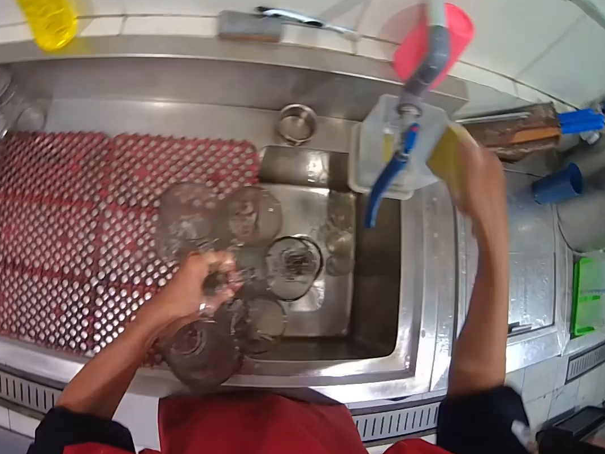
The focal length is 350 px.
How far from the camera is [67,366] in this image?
50.3 centimetres

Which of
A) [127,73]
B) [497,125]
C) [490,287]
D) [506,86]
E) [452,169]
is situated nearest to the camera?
[490,287]

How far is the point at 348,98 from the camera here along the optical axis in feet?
2.052

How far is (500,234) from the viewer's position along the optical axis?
345 mm

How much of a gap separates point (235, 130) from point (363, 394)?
0.556 metres

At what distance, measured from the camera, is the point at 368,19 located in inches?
19.70

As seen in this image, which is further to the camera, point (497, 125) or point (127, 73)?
point (497, 125)

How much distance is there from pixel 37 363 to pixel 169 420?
0.309 meters

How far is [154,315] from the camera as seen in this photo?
40.2cm

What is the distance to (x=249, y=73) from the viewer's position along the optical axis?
0.534m

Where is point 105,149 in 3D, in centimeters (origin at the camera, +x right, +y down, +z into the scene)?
(-36.7, -14.2, 56.9)

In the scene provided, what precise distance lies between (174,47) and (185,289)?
0.379 meters

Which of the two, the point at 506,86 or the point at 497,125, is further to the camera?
the point at 497,125

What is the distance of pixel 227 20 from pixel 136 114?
0.247 m

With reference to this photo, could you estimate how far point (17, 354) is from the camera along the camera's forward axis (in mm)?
477

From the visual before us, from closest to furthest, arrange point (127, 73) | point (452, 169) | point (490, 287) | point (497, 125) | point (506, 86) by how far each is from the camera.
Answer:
point (490, 287)
point (452, 169)
point (127, 73)
point (506, 86)
point (497, 125)

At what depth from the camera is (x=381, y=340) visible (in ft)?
2.544

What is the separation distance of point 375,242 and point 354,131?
0.301 metres

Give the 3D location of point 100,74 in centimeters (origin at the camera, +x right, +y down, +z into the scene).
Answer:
(-35.4, -27.1, 50.4)

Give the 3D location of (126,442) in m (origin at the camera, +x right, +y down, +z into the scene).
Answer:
(-0.197, 0.272, 0.327)

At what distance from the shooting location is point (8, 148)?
50.8 centimetres

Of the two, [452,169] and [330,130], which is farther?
[330,130]

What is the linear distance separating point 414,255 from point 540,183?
0.448m
